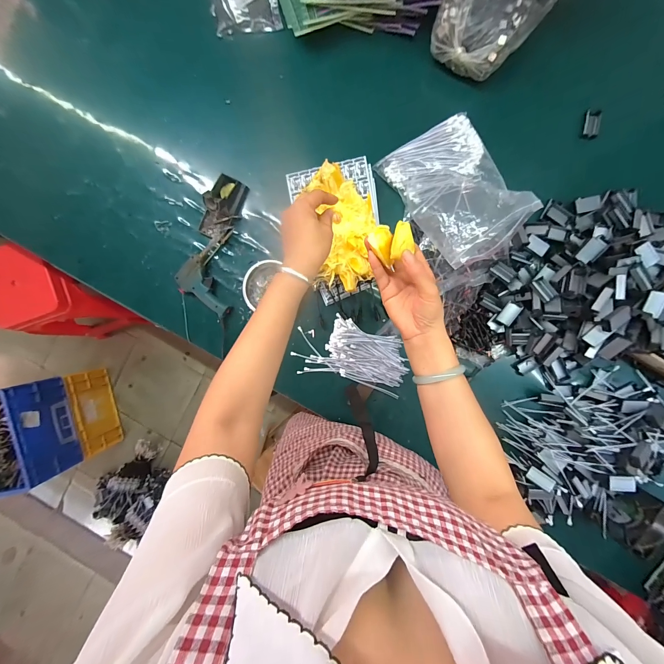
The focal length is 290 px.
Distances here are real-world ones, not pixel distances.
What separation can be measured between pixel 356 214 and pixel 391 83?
0.39 meters

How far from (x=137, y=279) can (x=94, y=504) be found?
53.48 inches

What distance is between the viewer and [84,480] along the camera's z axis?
4.724 feet

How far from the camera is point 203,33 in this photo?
2.243 feet

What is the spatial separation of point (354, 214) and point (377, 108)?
0.36 m

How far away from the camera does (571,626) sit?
18.2cm

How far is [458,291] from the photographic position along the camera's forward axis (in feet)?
2.02

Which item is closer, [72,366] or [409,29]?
[409,29]

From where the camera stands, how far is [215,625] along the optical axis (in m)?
0.18

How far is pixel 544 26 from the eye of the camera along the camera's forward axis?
2.115 ft

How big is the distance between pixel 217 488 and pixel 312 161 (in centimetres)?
76.1

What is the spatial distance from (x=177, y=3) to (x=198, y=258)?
602 millimetres

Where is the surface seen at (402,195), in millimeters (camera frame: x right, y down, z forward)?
(158, -306, 645)

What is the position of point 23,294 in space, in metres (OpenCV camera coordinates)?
(-1.088, -0.133, 1.020)

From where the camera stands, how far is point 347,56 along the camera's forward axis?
26.15 inches

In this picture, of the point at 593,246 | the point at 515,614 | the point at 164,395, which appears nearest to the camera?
the point at 515,614

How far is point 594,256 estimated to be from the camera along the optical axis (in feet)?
1.96

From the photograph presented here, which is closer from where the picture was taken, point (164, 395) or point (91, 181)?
point (91, 181)

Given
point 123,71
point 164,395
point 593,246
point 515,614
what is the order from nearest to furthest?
point 515,614
point 593,246
point 123,71
point 164,395

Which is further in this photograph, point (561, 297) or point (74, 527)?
point (74, 527)

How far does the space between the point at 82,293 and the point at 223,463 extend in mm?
1171

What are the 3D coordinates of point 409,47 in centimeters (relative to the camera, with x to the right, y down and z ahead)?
(17.7, -64.9, 66.0)

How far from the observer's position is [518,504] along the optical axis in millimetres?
329
